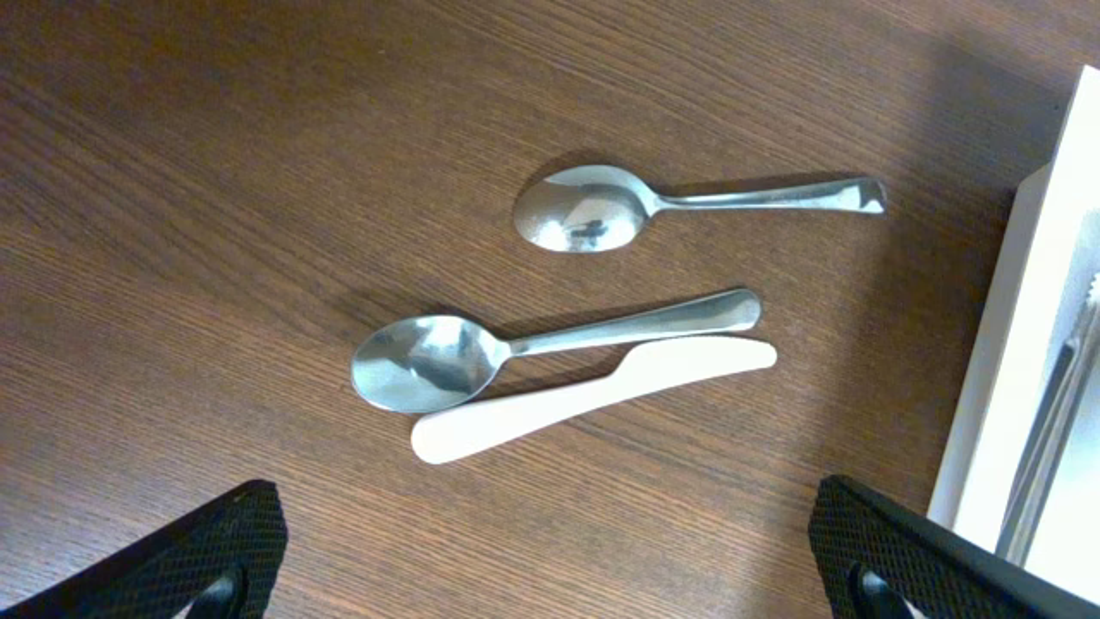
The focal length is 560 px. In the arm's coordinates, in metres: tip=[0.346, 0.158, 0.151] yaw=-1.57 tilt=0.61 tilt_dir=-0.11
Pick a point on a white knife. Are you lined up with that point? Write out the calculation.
White knife: at (456, 432)
Where the gripper would land if lowered straight down: (521, 438)
Error right in the picture ~ -0.029 m
Error up in the picture ~ 0.003 m
Picture right, in the arm's axes = (cos(yaw), sin(yaw)) = (cos(-1.57), sin(-1.57)) = (0.001, -1.000)
Picture up, in the arm's axes = (-sin(yaw), cos(yaw)) = (1.000, 0.001)
Move = error right * picture right + error up * picture up = -0.029 * (0.001, -1.000) + 0.003 * (1.000, 0.001) = (0.003, 0.029) m
Goal = tip + move = (0.346, 0.158) + (0.003, 0.029) = (0.349, 0.187) m
Distance to move = sqrt(0.003**2 + 0.029**2) = 0.029 m
Lined up (within 0.02 m)? 0.029 >= 0.02, so no
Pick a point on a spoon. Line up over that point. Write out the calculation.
Spoon: at (586, 208)
Where the gripper would land if lowered straight down: (521, 438)
Error right in the picture ~ 0.029 m
Error up in the picture ~ 0.107 m
Picture right, in the arm's axes = (cos(yaw), sin(yaw)) = (cos(-1.57), sin(-1.57)) = (0.001, -1.000)
Picture up, in the arm's axes = (-sin(yaw), cos(yaw)) = (1.000, 0.001)
Move = error right * picture right + error up * picture up = 0.029 * (0.001, -1.000) + 0.107 * (1.000, 0.001) = (0.107, -0.029) m
Goal = tip + move = (0.346, 0.158) + (0.107, -0.029) = (0.453, 0.129) m
Distance to move = sqrt(0.107**2 + (-0.029)**2) = 0.111 m
Lined up before moving (within 0.02 m)? 0.111 >= 0.02, so no
